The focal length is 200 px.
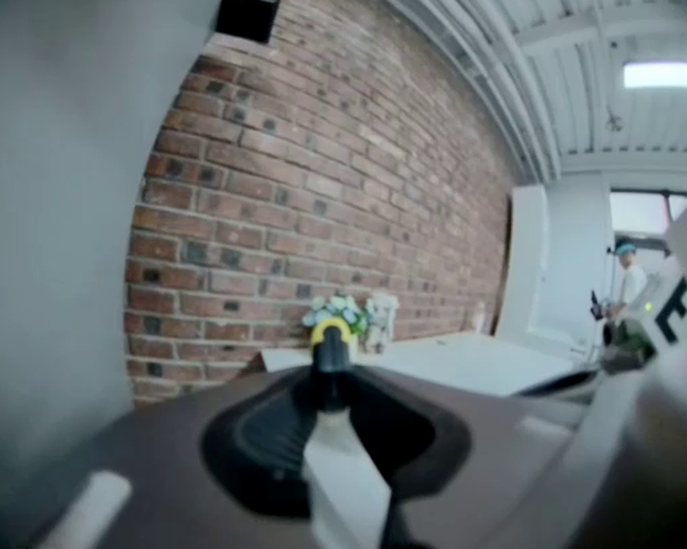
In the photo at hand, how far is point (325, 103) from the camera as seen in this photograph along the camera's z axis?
1.570ft

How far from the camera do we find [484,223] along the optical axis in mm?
1138

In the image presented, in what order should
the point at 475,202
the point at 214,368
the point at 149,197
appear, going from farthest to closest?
1. the point at 475,202
2. the point at 214,368
3. the point at 149,197

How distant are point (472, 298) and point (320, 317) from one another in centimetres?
108.7

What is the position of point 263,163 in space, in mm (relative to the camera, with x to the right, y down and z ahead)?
(-188, -267, 421)

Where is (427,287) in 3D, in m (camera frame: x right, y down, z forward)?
(0.357, 0.058, 0.834)

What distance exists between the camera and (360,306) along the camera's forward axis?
0.642 metres

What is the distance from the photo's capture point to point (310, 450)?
222 millimetres

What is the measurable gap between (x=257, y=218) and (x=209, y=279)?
0.591ft

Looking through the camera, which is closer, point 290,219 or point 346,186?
point 290,219

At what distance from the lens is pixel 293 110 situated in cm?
43.4

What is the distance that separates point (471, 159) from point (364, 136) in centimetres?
83.1

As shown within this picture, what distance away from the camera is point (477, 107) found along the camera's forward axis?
105.6 centimetres

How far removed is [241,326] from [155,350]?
0.709ft

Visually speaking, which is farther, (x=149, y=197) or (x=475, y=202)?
(x=475, y=202)

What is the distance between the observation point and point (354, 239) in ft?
1.954

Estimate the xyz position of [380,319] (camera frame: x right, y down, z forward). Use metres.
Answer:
(0.105, 0.129, 0.565)

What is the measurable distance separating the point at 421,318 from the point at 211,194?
2.855 feet

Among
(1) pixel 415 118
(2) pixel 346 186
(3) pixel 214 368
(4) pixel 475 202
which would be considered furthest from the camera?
(4) pixel 475 202

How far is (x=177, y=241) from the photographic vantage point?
1.133 ft

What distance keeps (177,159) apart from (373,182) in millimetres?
543

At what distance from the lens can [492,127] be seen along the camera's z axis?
1.219m

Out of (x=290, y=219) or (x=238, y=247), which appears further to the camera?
(x=290, y=219)
